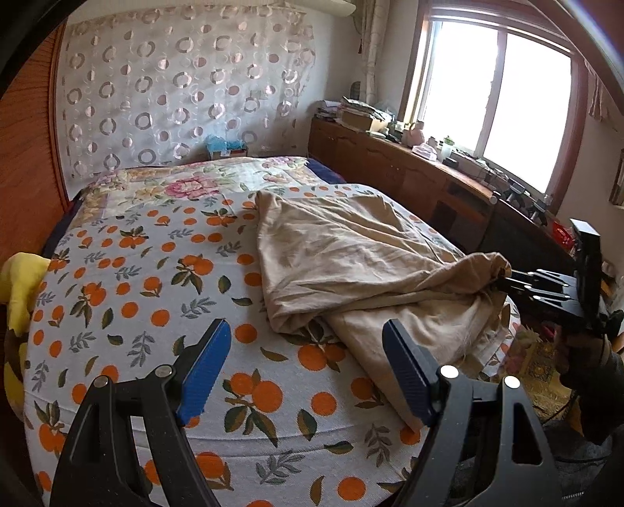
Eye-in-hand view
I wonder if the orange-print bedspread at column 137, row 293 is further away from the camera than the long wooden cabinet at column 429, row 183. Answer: No
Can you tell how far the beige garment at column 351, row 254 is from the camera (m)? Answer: 0.28 m
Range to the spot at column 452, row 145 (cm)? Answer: 125 cm
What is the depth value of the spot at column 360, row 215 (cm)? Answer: 38 cm
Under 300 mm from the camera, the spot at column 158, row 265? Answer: Yes
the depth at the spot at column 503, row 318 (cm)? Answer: 25 cm
